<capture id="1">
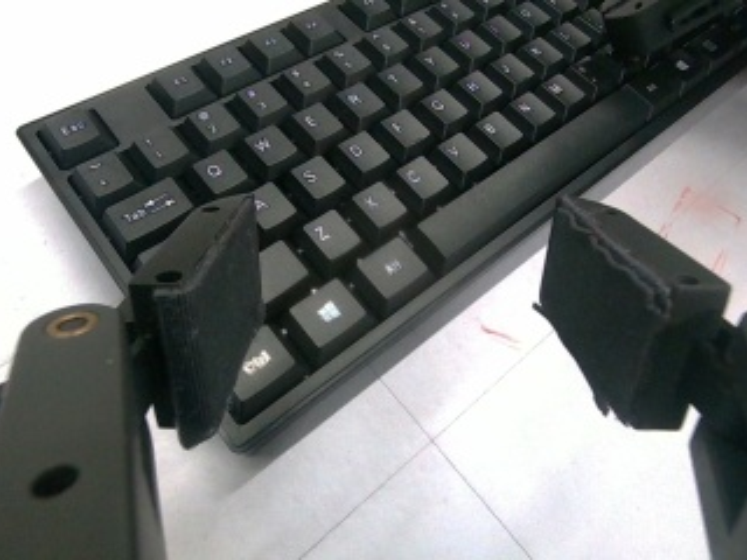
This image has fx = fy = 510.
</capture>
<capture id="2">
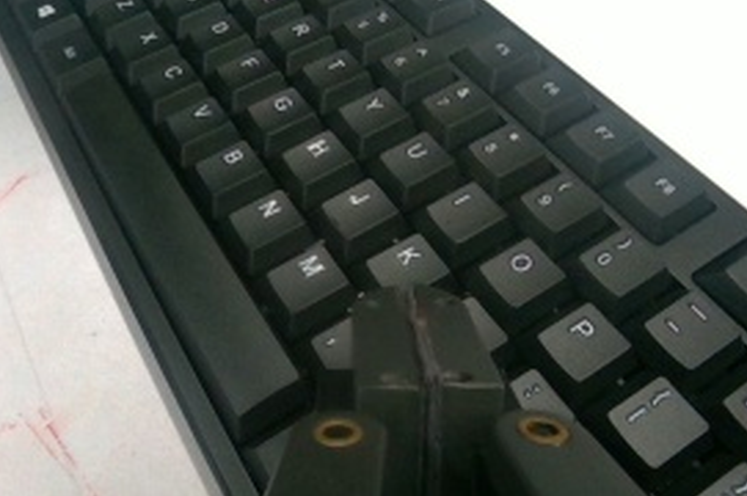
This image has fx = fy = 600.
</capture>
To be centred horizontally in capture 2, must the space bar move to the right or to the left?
Right
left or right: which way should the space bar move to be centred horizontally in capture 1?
Left
